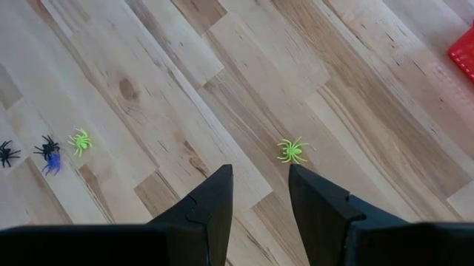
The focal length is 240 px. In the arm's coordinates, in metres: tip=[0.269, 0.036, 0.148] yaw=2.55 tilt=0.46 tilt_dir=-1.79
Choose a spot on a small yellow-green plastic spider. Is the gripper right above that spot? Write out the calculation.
Small yellow-green plastic spider: at (292, 151)
Where the gripper would land: (276, 160)
Offset right in the picture ≈ 0.018 m
Offset up in the picture ≈ 0.011 m
Picture right, in the arm's axes = (cos(yaw), sin(yaw)) = (cos(2.55), sin(2.55)) = (-0.830, 0.558)
Picture up, in the arm's axes = (-sin(yaw), cos(yaw)) = (-0.558, -0.830)
Move = offset right × picture right + offset up × picture up = 0.018 × (-0.830, 0.558) + 0.011 × (-0.558, -0.830) = (-0.021, 0.001) m
New position = tip + move = (0.269, 0.036) + (-0.021, 0.001) = (0.248, 0.037) m
Distance to move = √((-0.021)² + 0.001²) = 0.021 m
Lined up (within 0.02 m)? 0.021 ≥ 0.02, so no
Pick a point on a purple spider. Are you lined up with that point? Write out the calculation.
Purple spider: at (53, 161)
Where the gripper would land: (276, 160)
Offset right in the picture ≈ -0.278 m
Offset up in the picture ≈ -0.005 m
Picture right, in the arm's axes = (cos(yaw), sin(yaw)) = (cos(2.55), sin(2.55)) = (-0.830, 0.558)
Picture up, in the arm's axes = (-sin(yaw), cos(yaw)) = (-0.558, -0.830)
Move = offset right × picture right + offset up × picture up = -0.278 × (-0.830, 0.558) + (-0.005) × (-0.558, -0.830) = (0.234, -0.151) m
New position = tip + move = (0.269, 0.036) + (0.234, -0.151) = (0.503, -0.115) m
Distance to move = √(0.234² + (-0.151)²) = 0.278 m
Lined up (within 0.02 m)? 0.278 ≥ 0.02, so no
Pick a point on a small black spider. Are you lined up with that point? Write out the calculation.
Small black spider: at (5, 151)
Where the gripper would land: (276, 160)
Offset right in the picture ≈ -0.348 m
Offset up in the picture ≈ 0.007 m
Picture right, in the arm's axes = (cos(yaw), sin(yaw)) = (cos(2.55), sin(2.55)) = (-0.830, 0.558)
Picture up, in the arm's axes = (-sin(yaw), cos(yaw)) = (-0.558, -0.830)
Move = offset right × picture right + offset up × picture up = -0.348 × (-0.830, 0.558) + 0.007 × (-0.558, -0.830) = (0.285, -0.200) m
New position = tip + move = (0.269, 0.036) + (0.285, -0.200) = (0.554, -0.164) m
Distance to move = √(0.285² + (-0.200)²) = 0.348 m
Lined up (within 0.02 m)? 0.348 ≥ 0.02, so no
